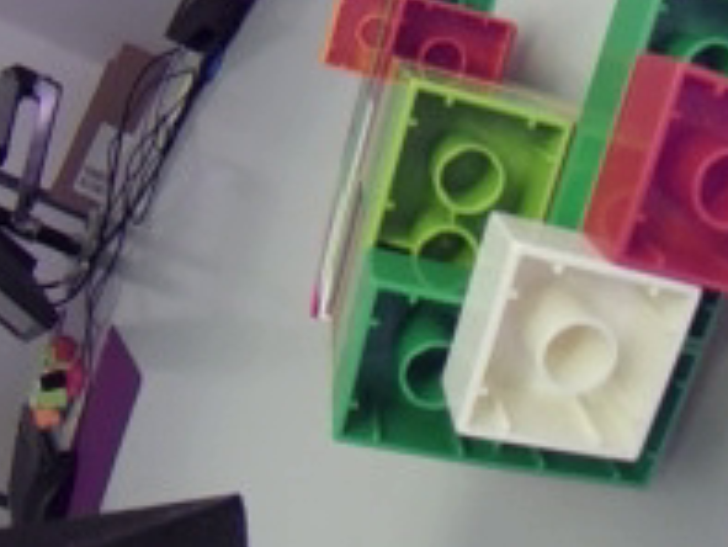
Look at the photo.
Input: Find the depth of the white brick seen at (567, 341).
A: 4 centimetres B: 13 centimetres C: 2 centimetres D: 7 centimetres
Output: B: 13 centimetres
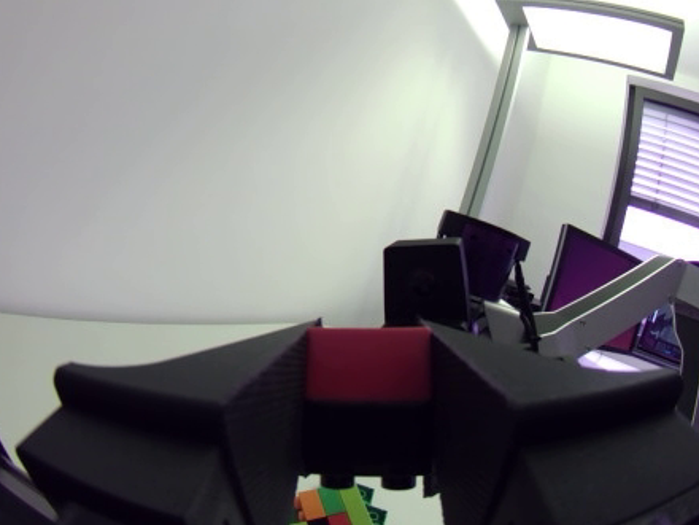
Input: Find the depth of the red brick seen at (369, 365).
A: 14 centimetres B: 10 centimetres
Output: B: 10 centimetres
